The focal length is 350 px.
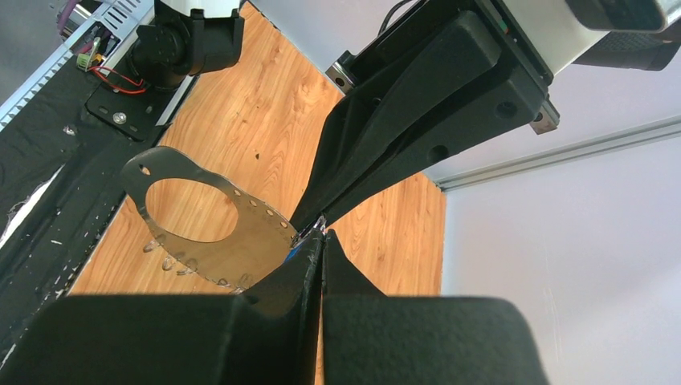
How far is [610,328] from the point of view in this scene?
61.8 centimetres

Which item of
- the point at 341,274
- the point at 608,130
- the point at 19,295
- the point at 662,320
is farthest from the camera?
the point at 608,130

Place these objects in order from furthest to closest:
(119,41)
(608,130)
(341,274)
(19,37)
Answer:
(608,130) → (119,41) → (19,37) → (341,274)

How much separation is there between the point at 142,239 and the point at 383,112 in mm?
361

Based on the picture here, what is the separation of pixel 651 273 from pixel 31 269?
0.91 metres

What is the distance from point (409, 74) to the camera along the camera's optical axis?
136mm

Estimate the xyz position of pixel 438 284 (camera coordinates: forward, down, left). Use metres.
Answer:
(0.849, 0.231, -0.248)

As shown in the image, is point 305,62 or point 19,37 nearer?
point 19,37

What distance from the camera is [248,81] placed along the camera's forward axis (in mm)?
564

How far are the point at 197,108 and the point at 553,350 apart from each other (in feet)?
2.51

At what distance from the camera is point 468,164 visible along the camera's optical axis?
95.0 centimetres

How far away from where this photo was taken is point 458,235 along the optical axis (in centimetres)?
92.7

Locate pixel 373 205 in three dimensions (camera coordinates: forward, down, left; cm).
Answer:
(72.9, 3.2, -7.5)

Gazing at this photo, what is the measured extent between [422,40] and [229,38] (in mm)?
293

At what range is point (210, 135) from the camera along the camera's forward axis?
49.0 cm

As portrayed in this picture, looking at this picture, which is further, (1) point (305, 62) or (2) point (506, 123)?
(1) point (305, 62)

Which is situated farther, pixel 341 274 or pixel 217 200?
pixel 217 200

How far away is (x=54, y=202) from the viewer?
0.34m

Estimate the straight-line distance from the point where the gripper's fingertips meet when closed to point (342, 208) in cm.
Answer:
2.4

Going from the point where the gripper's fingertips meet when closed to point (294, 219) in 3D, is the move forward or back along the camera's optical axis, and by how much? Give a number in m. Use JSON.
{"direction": "forward", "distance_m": 0.024}

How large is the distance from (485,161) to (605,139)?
26.1 centimetres

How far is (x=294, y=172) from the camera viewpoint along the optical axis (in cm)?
59.1

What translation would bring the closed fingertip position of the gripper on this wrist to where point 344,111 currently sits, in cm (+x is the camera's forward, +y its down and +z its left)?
(4.2, -6.4, -1.0)

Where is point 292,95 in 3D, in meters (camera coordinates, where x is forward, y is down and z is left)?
(0.632, -0.175, 0.081)

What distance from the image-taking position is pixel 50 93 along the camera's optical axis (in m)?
0.36

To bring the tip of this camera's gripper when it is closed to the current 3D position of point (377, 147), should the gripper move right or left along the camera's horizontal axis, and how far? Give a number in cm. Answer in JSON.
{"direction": "right", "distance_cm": 2.4}

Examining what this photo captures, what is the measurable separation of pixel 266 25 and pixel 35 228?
1.561ft
